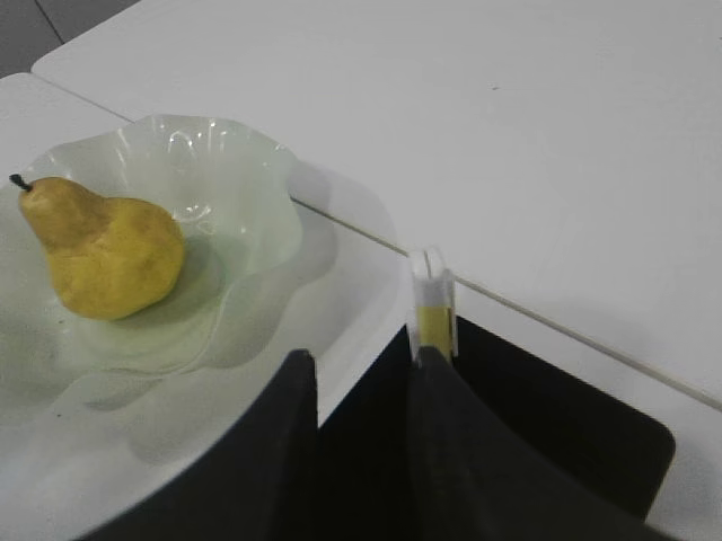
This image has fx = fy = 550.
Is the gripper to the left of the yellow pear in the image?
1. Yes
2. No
2
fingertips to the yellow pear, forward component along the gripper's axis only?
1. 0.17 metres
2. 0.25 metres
1
